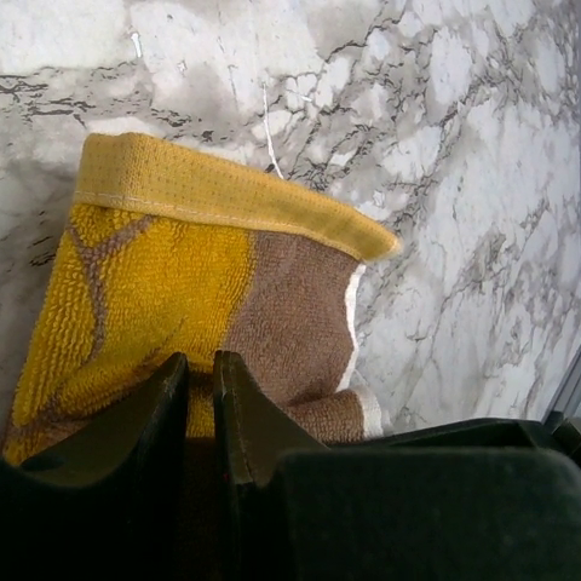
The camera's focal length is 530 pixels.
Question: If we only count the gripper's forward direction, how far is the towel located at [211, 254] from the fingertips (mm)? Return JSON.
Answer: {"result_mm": 18}

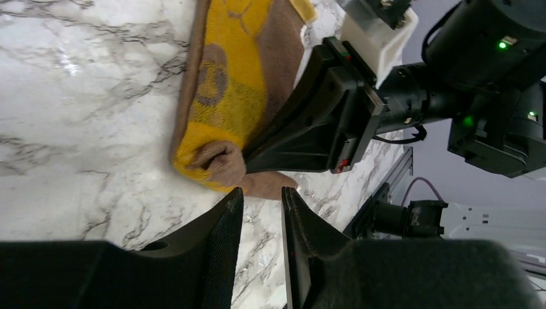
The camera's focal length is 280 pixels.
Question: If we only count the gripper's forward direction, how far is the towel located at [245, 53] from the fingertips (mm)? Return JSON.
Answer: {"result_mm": 145}

